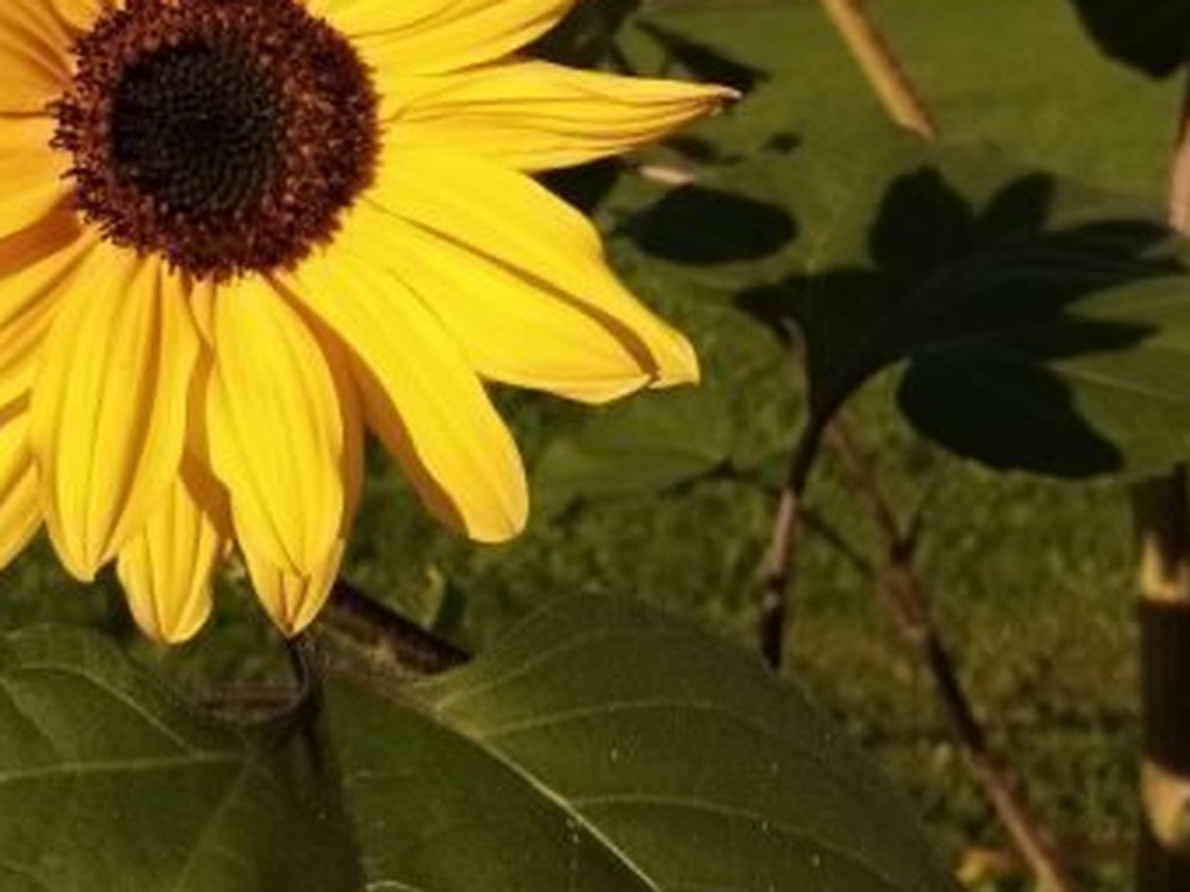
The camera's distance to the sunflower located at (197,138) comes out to 0.483 m.
